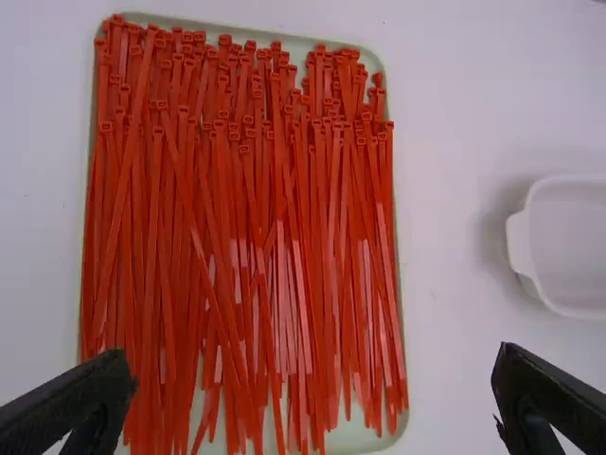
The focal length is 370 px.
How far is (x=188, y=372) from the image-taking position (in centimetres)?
28.2

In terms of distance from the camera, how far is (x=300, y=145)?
329 millimetres

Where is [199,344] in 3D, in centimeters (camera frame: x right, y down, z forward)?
(-8.8, 8.9, 28.9)

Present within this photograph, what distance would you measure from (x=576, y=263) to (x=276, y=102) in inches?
14.50

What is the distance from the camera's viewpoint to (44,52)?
0.294m

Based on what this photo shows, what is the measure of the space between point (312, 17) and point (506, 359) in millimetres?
377

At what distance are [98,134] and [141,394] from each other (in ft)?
0.660

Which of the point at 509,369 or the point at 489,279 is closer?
the point at 509,369

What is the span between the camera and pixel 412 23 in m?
0.404

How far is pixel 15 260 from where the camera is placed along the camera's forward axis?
0.267 metres

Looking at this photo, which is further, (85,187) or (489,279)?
(489,279)

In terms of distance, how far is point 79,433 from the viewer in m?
0.081

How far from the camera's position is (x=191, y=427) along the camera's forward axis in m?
0.282

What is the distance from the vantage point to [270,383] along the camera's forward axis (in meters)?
0.300

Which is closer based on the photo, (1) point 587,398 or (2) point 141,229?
(1) point 587,398

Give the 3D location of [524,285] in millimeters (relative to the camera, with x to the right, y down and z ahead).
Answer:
(215, 55, 370)

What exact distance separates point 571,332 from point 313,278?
299 millimetres

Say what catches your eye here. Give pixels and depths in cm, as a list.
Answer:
- pale tray (394, 428): 32.4 cm
- white dish (566, 245): 40.8 cm
